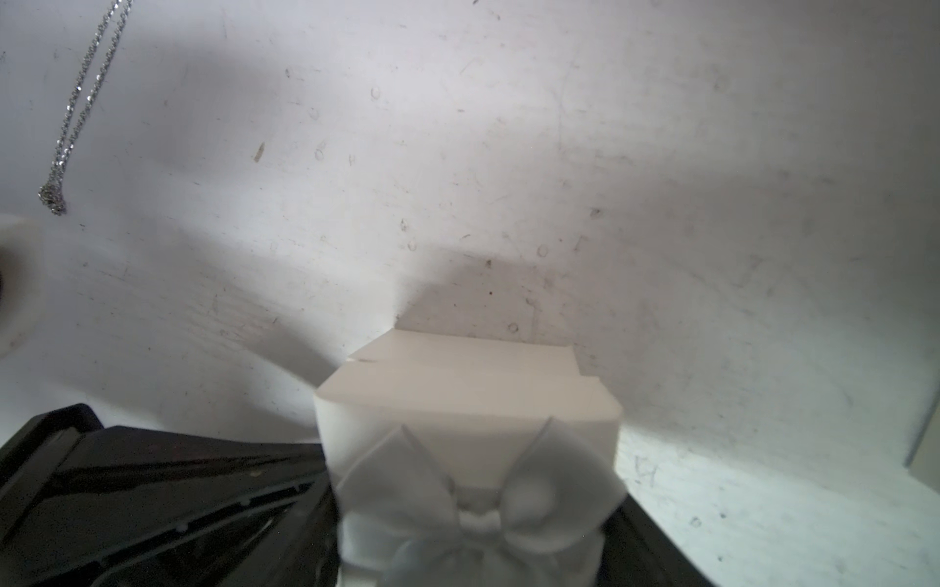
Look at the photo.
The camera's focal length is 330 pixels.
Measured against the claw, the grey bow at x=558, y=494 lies right.
